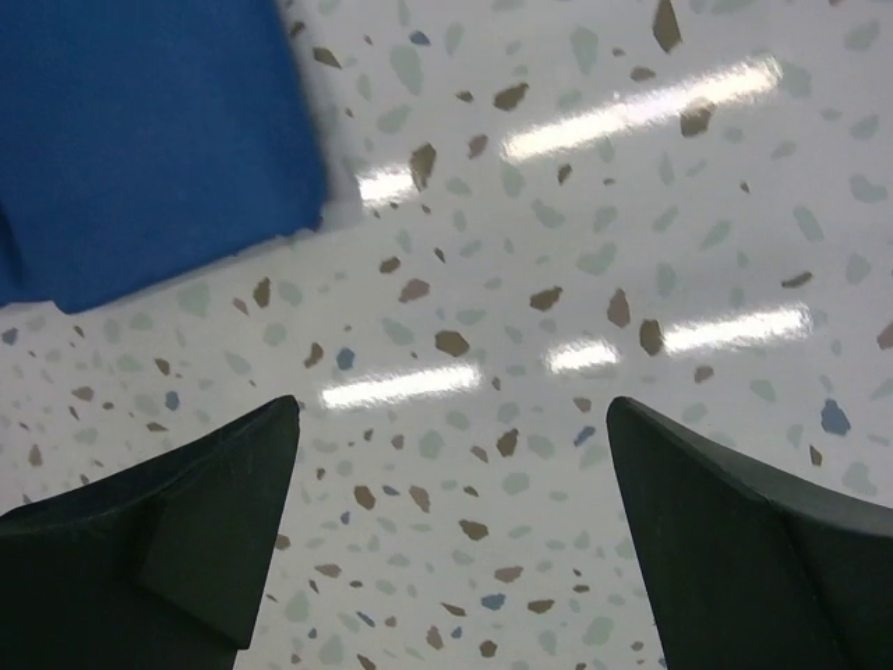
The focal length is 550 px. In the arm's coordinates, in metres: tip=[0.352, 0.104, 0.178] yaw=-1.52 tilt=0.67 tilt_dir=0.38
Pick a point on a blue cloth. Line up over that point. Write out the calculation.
Blue cloth: pixel (159, 152)
Spot straight below the gripper: (532, 304)
Offset right in the image ≈ -0.193 m
Offset up in the image ≈ 0.082 m
Image right, in the arm's axes = (cos(yaw), sin(yaw)) = (cos(-1.52), sin(-1.52)) = (0.051, -0.999)
Image up, in the arm's axes = (-sin(yaw), cos(yaw)) = (0.999, 0.051)
Move = offset right × image right + offset up × image up = -0.193 × (0.051, -0.999) + 0.082 × (0.999, 0.051) = (0.072, 0.197) m
Target = tip + move = (0.352, 0.104) + (0.072, 0.197) = (0.424, 0.301) m
Length of the move = √(0.072² + 0.197²) = 0.210 m
Already lined up (within 0.02 m)? 0.210 ≥ 0.02, so no
